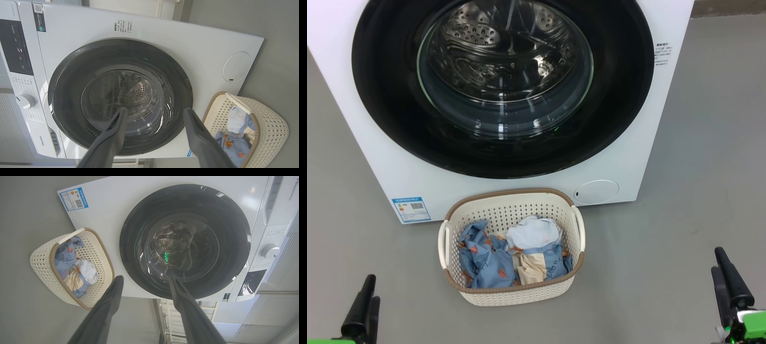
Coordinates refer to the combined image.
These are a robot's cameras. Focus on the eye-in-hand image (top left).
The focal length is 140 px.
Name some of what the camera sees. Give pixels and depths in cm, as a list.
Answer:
- knob (26,101): 47.5 cm

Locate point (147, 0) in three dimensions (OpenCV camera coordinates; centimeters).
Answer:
(-1.3, -63.1, 110.6)

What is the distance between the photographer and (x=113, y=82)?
0.519 m

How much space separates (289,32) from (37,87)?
784mm

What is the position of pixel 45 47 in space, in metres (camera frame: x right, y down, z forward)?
(-0.289, -0.101, 0.401)

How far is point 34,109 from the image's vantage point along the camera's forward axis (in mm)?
507

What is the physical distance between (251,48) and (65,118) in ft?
2.166

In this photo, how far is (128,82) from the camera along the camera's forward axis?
0.538 meters

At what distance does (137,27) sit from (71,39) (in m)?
0.182

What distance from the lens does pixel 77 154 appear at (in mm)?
597

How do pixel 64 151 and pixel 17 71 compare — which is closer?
pixel 17 71

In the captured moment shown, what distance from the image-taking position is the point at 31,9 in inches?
14.14

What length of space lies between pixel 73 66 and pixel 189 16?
0.962 meters

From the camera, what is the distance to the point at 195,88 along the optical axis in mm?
515

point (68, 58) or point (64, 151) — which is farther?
point (64, 151)

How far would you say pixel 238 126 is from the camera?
47.8cm

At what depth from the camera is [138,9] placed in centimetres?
112.6

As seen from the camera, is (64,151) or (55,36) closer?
(55,36)
